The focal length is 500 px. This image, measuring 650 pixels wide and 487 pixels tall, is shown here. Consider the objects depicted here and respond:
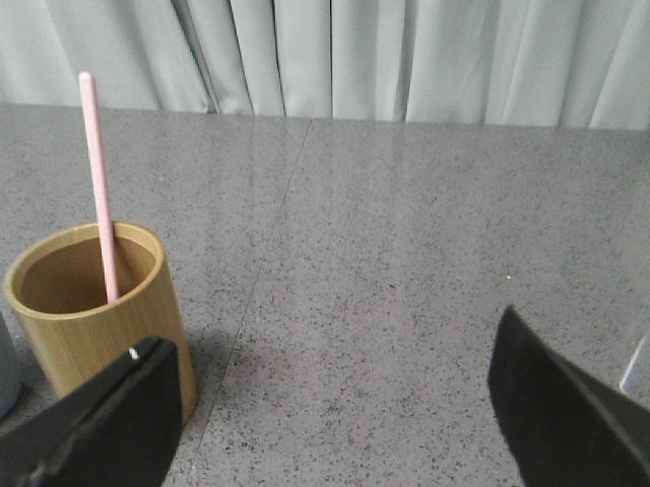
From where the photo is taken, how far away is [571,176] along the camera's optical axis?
603mm

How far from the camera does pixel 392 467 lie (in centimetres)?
31.7

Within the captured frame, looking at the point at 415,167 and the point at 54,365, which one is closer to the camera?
the point at 54,365

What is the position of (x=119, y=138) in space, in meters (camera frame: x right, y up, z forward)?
(-0.280, 0.129, 0.696)

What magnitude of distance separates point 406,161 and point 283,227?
0.205 m

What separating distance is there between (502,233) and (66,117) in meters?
0.640

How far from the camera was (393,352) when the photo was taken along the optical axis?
391 millimetres

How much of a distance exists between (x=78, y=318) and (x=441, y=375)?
251mm

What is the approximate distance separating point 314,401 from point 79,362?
161mm

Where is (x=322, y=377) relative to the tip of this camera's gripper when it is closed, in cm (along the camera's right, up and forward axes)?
(-0.2, -7.7, 25.5)

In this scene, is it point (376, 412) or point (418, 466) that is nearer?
point (418, 466)

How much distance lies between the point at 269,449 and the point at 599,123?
2.101 feet

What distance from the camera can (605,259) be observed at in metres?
0.478

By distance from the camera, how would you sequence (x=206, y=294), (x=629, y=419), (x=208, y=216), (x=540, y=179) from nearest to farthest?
(x=629, y=419), (x=206, y=294), (x=208, y=216), (x=540, y=179)

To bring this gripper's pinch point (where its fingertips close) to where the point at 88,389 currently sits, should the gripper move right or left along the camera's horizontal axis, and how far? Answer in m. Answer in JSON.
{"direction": "left", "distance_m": 0.044}

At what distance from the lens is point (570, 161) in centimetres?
63.1

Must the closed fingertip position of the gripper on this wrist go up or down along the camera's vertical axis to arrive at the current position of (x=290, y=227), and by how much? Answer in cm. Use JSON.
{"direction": "up", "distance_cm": 3.6}

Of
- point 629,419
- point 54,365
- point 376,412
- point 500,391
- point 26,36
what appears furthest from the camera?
point 26,36

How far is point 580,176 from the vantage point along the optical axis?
603mm

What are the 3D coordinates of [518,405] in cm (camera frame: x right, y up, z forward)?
(3.9, -3.4, 10.0)

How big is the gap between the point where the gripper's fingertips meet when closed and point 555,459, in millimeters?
48

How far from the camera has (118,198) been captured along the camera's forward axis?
57.1cm

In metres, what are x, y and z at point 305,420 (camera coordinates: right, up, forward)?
(-0.011, -0.129, 0.343)

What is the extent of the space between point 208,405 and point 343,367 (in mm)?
101

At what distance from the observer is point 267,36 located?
690mm

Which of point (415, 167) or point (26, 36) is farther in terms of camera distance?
point (26, 36)

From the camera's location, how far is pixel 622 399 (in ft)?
0.267
